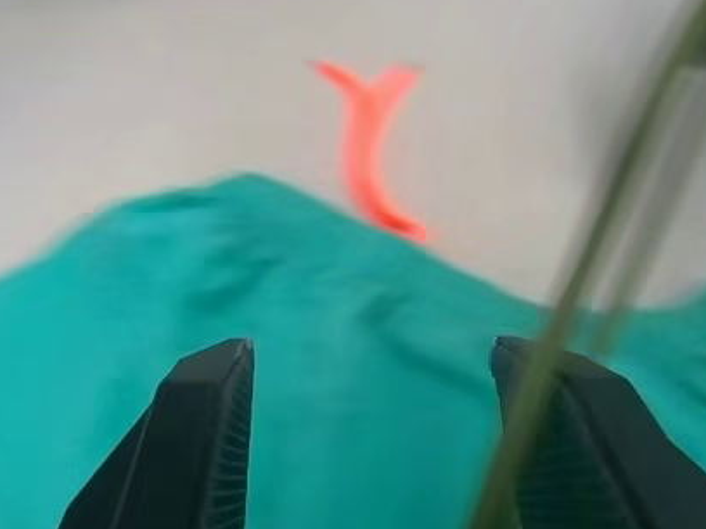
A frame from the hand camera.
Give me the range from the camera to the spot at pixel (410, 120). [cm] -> about 35.9 cm
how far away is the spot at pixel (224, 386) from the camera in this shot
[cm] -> about 8.0 cm
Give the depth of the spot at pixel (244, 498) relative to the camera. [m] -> about 0.082 m
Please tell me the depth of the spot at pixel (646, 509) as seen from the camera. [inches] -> about 2.5 in
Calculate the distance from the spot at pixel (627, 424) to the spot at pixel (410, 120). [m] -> about 0.300 m
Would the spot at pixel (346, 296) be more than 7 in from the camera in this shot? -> yep
